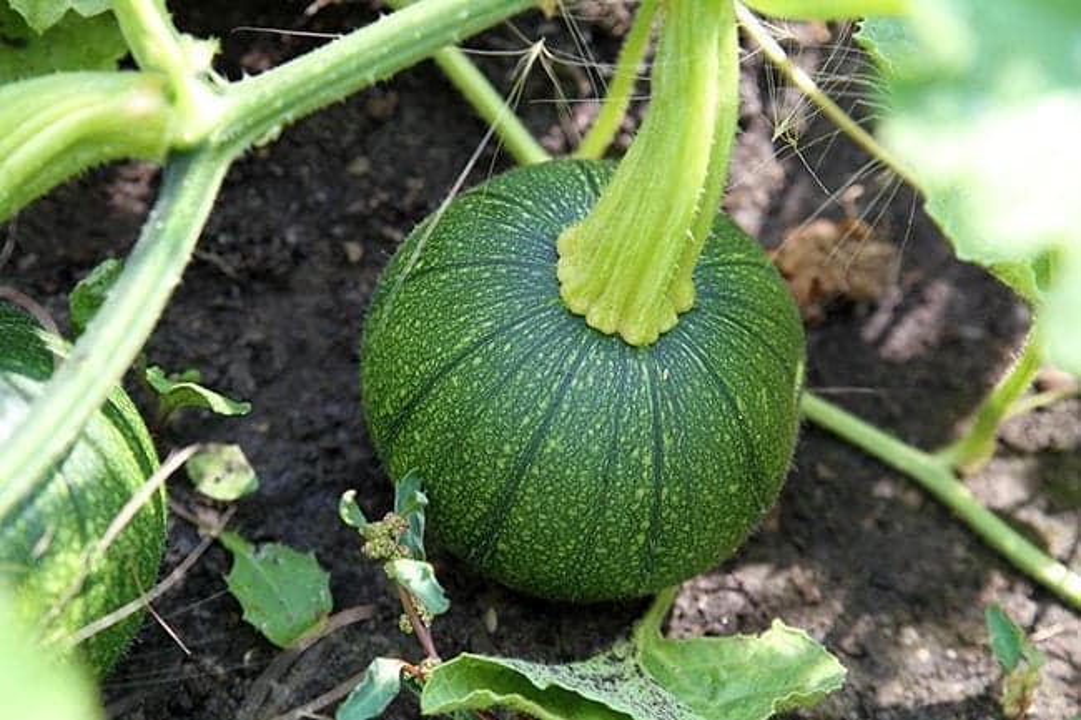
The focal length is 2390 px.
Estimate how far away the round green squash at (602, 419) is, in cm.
70.8
